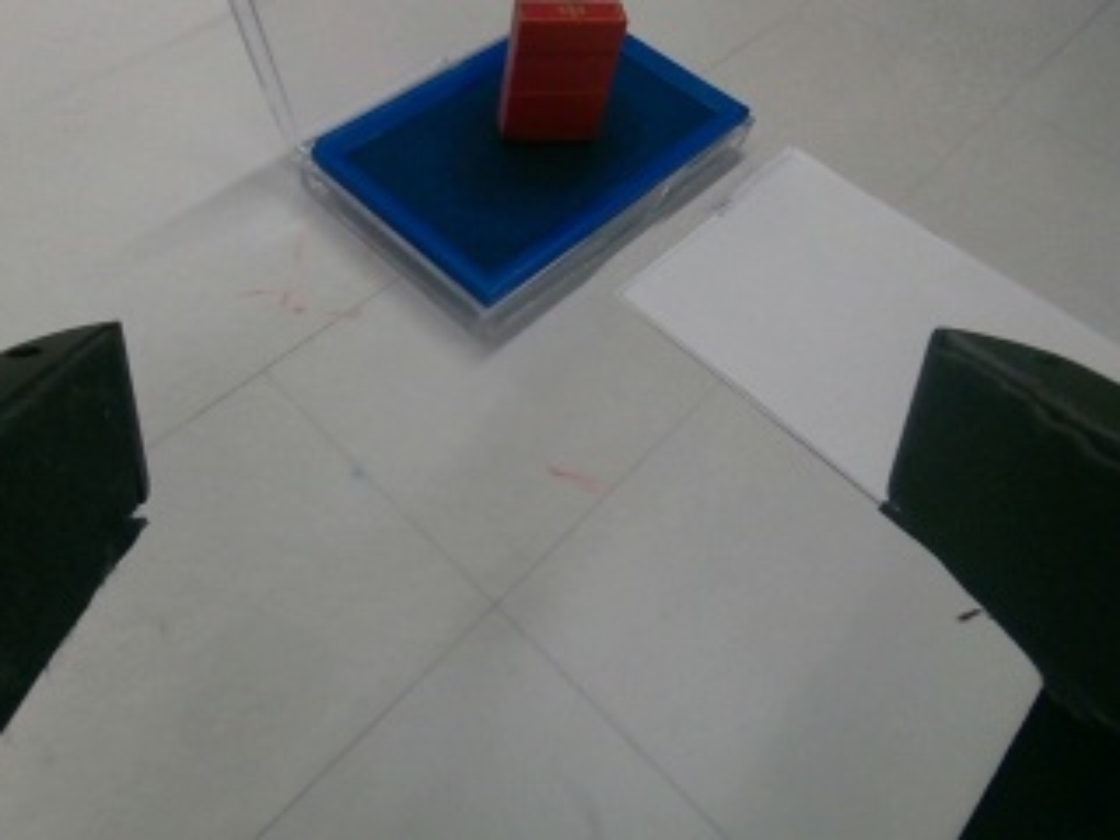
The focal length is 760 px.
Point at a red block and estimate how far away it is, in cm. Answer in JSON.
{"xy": [558, 64], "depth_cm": 22.7}
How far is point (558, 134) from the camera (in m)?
0.249
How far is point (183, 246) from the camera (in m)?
0.237
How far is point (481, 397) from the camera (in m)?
0.216
